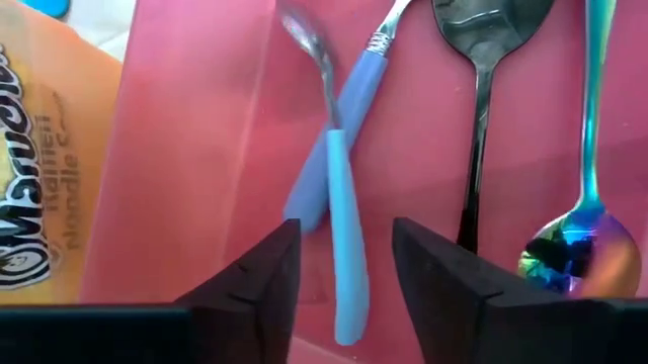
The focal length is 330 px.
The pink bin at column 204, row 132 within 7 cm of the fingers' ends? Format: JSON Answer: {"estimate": false}
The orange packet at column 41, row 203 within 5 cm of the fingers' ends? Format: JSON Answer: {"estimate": false}
